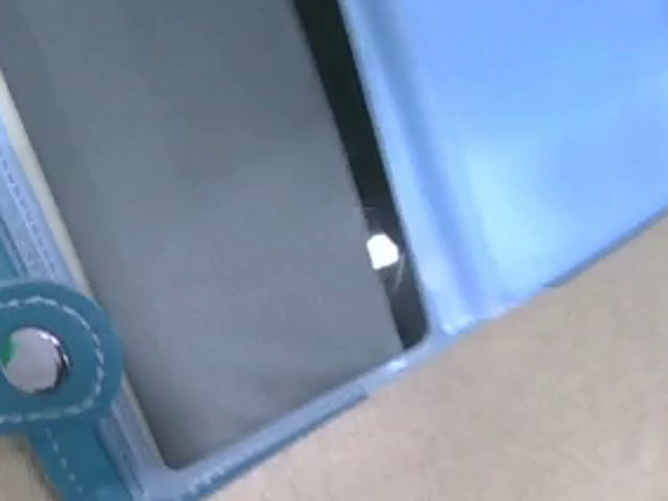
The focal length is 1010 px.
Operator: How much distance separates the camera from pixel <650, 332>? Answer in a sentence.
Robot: The z-distance from the camera to pixel <650, 332> is 22.7 cm.
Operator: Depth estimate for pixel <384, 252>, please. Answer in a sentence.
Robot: Pixel <384, 252> has a depth from the camera of 17.7 cm.
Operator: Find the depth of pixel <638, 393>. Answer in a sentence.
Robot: From where the picture was taken, pixel <638, 393> is about 22.8 cm away.
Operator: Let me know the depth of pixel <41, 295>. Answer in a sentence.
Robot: Seen from the camera, pixel <41, 295> lies at a depth of 12.6 cm.
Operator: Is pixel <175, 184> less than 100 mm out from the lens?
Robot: Nope.
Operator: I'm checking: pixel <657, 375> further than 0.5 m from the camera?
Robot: Nope.
